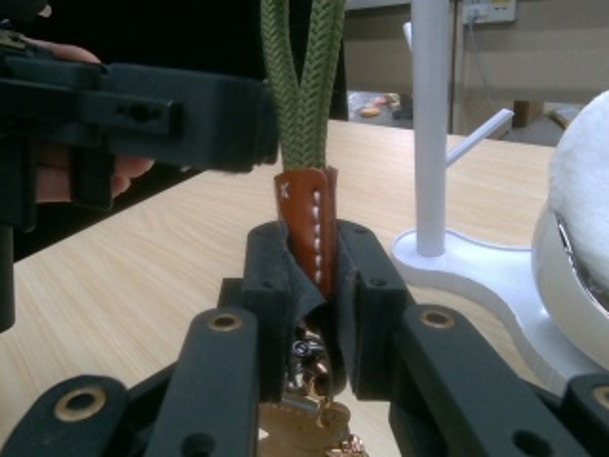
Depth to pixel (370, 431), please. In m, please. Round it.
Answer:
Pixel (370, 431) sits about 0.22 m away.
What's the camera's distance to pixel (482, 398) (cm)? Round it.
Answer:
I'd say 5 cm.
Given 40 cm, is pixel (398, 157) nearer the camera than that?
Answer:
Nope
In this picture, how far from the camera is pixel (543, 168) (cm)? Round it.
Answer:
It's roughly 43 cm from the lens.
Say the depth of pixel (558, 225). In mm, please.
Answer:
About 197 mm from the camera.
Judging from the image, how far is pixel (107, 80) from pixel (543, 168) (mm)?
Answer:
I get 437 mm.
